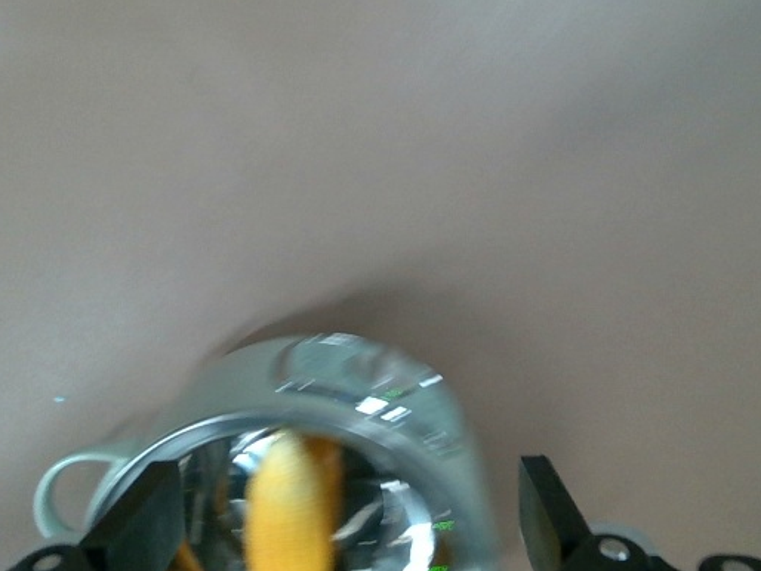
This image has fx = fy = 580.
From the wrist camera's point of view, how high or low is the corn at (292, 528) relative to the gripper's aim in inches? 4 inches down
from the fingertips, is the pot at (403, 410) under 10 inches away
Return a boolean. true
tcp to the corn at (292, 528) along the approach axis, how far
Answer in inches. approx. 5 inches
Operator question: is the corn at (292, 528) to the gripper's left in this view? Return a boolean. true
